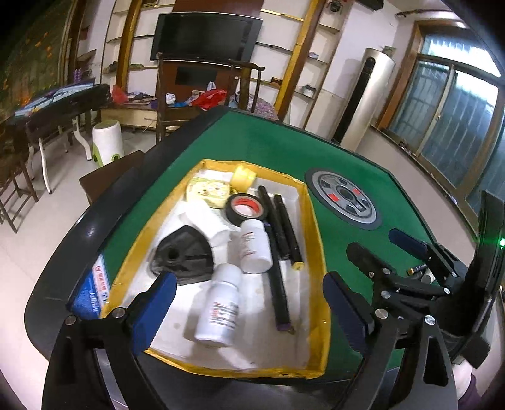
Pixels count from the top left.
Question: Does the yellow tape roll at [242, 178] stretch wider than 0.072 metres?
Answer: no

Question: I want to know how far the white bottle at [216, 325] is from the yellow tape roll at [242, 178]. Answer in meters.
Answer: It's about 0.219 metres.

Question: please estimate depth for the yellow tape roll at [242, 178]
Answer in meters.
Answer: Roughly 0.299 metres.

